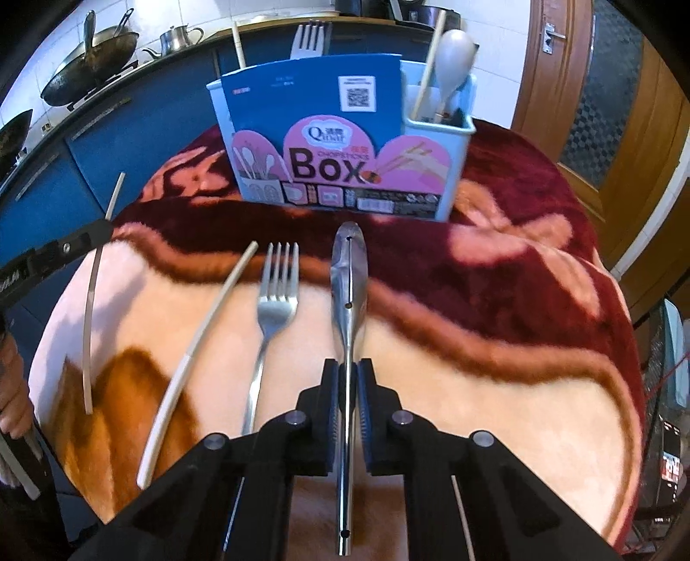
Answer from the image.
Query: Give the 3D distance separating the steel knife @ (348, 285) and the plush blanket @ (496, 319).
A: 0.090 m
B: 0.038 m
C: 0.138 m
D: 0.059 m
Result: A
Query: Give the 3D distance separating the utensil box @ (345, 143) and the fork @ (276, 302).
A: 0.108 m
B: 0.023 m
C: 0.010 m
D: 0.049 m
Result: A
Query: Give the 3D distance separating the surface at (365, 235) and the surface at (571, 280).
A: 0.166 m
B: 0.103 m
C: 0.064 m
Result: A
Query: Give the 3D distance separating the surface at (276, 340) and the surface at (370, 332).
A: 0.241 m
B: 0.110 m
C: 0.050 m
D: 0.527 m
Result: C
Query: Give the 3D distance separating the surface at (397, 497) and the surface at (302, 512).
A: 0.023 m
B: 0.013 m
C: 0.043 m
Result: C
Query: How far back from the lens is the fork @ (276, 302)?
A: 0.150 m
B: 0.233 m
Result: A
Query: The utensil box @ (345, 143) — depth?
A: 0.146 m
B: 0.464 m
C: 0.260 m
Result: A
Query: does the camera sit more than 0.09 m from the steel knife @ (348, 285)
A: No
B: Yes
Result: B
